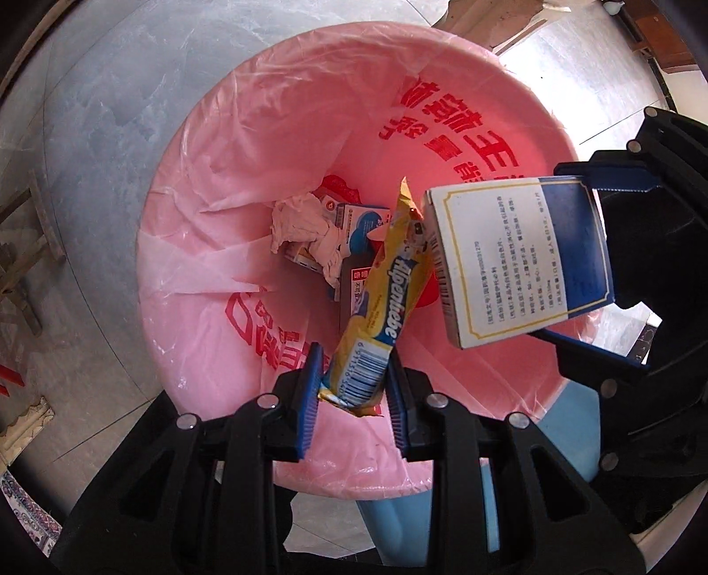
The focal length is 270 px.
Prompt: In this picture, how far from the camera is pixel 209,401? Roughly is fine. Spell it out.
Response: eleven centimetres

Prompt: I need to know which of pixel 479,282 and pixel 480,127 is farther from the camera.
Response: pixel 480,127

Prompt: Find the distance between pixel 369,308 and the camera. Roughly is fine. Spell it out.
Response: ten centimetres

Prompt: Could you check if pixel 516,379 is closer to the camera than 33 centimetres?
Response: yes

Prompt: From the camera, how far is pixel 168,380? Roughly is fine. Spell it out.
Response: nine centimetres

